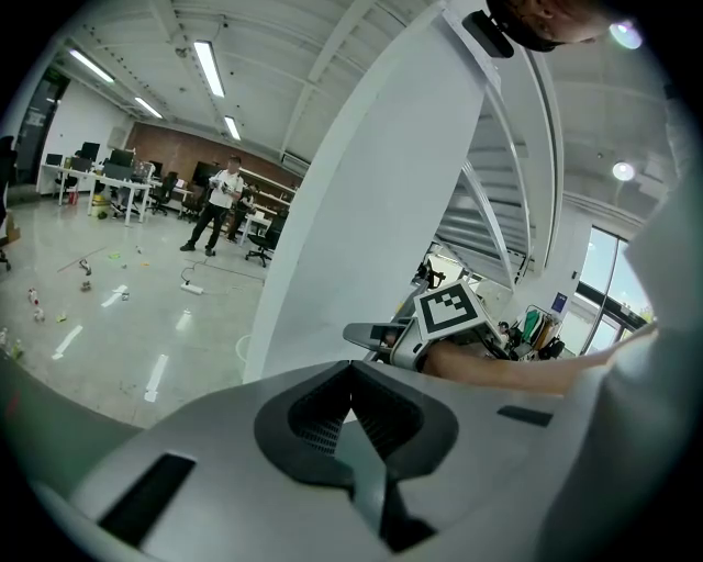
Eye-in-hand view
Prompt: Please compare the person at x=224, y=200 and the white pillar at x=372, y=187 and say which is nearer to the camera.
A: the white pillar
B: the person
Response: A

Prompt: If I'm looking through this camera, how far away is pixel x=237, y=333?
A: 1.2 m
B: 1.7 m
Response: A

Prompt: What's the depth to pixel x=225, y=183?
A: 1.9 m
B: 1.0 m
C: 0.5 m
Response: A

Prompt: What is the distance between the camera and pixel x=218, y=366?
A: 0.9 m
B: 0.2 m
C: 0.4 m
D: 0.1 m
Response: A

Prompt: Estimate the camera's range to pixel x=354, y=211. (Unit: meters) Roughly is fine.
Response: 0.2 m.

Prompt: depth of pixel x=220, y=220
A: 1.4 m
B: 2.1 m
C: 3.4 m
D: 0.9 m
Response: B

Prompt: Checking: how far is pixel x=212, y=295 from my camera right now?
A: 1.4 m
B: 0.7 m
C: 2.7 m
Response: A

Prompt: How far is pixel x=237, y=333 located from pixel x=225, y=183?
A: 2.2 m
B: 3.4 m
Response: A

